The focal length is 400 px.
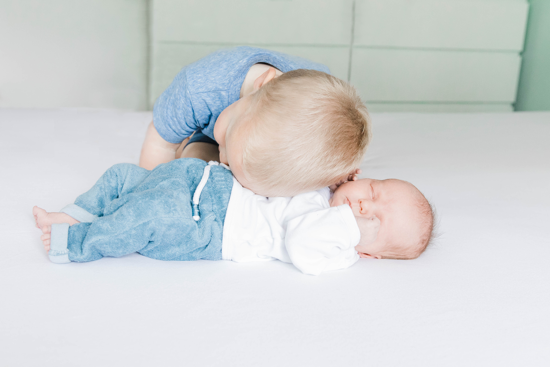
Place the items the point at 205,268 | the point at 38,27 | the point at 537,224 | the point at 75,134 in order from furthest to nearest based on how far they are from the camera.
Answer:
1. the point at 38,27
2. the point at 75,134
3. the point at 537,224
4. the point at 205,268

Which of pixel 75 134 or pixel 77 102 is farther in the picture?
pixel 77 102

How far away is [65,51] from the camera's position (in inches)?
83.2

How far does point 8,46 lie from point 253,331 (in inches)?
88.5

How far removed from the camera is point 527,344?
0.48 meters

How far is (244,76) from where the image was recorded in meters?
0.91

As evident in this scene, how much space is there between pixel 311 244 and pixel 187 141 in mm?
669

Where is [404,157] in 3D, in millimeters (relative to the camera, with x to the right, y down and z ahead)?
(389, -77, 1207)

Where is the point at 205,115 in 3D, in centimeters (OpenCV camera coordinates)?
(-16, -16, 95)

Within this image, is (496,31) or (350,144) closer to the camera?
(350,144)

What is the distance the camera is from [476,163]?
118 centimetres

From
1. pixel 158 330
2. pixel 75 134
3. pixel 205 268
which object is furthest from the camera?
pixel 75 134

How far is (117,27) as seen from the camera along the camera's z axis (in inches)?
85.1

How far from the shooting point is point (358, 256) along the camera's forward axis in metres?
0.72

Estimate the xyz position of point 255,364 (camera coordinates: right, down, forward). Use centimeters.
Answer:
(-2, 20, 44)

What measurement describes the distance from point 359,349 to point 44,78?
2.26m

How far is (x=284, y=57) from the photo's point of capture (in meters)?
0.99

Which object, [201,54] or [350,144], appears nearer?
[350,144]

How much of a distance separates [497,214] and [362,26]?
1.66 meters

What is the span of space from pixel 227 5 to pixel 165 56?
0.42m

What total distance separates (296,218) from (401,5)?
2.00 m

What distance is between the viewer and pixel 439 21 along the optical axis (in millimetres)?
2301

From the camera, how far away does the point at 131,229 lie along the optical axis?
62 cm
